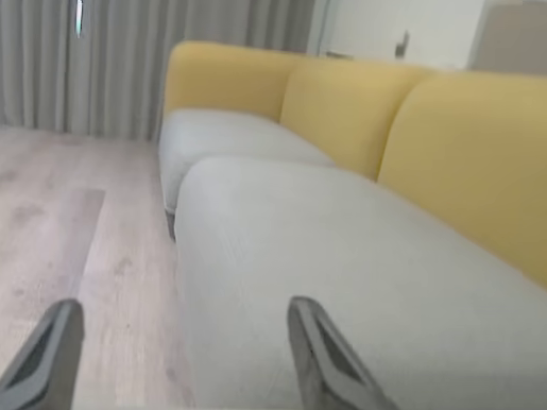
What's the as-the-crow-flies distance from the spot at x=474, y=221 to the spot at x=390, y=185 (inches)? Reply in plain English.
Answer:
Taking depth into account, the spot at x=474, y=221 and the spot at x=390, y=185 are 17.0 in apart.
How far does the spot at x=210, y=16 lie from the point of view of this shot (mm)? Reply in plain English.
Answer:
Seen from the camera, the spot at x=210, y=16 lies at a depth of 3475 mm.
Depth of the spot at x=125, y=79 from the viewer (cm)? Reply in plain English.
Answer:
The depth of the spot at x=125, y=79 is 344.1 cm.
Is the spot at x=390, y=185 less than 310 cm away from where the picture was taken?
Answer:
Yes.
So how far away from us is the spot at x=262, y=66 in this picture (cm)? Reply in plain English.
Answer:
The spot at x=262, y=66 appears at a camera distance of 273.1 cm.
